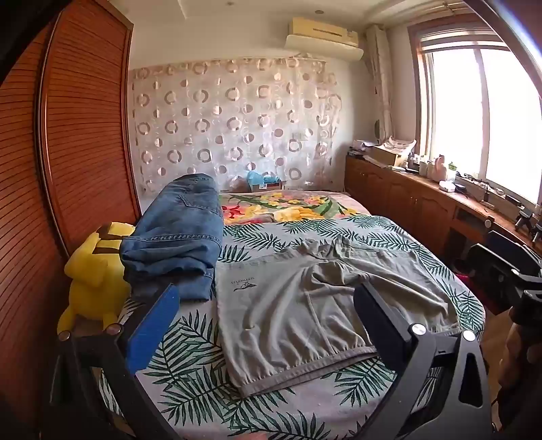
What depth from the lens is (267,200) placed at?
4.686 ft

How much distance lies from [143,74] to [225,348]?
8.087 feet

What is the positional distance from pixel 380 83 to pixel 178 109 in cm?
211.6

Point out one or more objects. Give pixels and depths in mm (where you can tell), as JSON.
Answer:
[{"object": "cluttered cabinet", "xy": [424, 189], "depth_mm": 1196}, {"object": "floral blanket", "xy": [288, 205], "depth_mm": 1364}, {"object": "wooden wardrobe", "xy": [78, 136]}, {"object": "yellow plush toy", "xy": [90, 274], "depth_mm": 405}, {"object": "leaf-print bed", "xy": [189, 382], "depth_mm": 187}]

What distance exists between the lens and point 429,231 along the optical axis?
1.19 m

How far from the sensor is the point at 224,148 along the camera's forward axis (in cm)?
200.5

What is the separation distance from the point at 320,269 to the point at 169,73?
2281mm

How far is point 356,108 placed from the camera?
1.96 metres

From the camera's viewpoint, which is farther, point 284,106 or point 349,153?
point 349,153

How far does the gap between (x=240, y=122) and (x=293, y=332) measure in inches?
81.17

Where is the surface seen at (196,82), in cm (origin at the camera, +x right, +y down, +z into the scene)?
(-68.3, -144.8, 164.0)

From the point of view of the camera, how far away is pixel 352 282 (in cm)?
33.3

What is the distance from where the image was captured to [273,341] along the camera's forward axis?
24.8cm

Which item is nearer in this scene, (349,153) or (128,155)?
(128,155)

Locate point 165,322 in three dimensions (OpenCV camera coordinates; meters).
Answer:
(-0.050, 0.047, 0.087)

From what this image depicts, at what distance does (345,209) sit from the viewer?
4.351 ft

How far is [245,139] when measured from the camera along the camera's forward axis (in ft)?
6.57

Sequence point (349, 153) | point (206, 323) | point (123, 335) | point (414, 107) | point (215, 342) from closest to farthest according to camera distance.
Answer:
point (123, 335) < point (215, 342) < point (206, 323) < point (414, 107) < point (349, 153)
